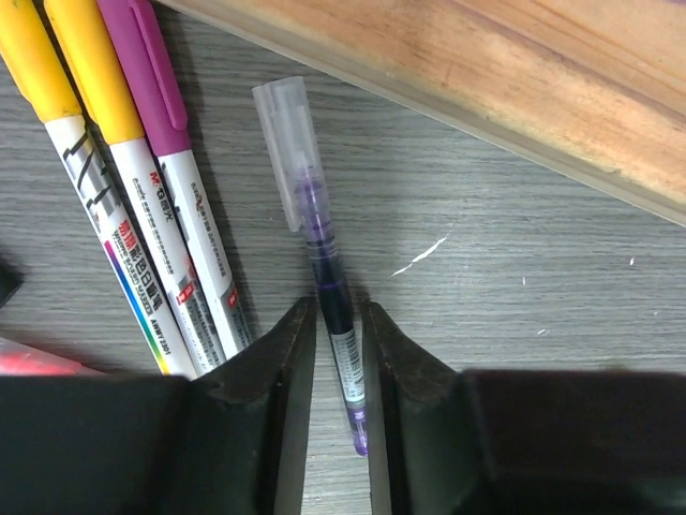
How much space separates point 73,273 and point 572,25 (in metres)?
0.175

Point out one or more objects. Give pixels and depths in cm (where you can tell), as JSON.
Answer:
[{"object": "purple pen", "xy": [323, 230], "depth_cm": 13.1}, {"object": "clear cap", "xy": [281, 119]}]

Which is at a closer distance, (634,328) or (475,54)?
(475,54)

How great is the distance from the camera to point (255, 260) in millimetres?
144

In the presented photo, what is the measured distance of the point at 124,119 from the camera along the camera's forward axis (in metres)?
0.116

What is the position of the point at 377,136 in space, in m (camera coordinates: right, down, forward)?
(0.011, -0.039, 0.133)

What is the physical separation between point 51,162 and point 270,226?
0.068m

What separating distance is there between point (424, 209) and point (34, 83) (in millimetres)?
119

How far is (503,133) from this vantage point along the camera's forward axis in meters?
0.095

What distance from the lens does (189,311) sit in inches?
5.41

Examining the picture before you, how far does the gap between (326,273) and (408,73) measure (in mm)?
72

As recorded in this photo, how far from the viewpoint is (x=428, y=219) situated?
145 mm

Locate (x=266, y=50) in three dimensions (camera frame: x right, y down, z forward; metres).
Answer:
(-0.022, -0.060, 0.122)

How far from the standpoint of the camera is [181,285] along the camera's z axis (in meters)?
0.134

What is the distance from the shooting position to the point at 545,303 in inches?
6.33

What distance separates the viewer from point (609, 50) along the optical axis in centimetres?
12.7

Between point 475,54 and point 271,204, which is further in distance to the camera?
point 271,204
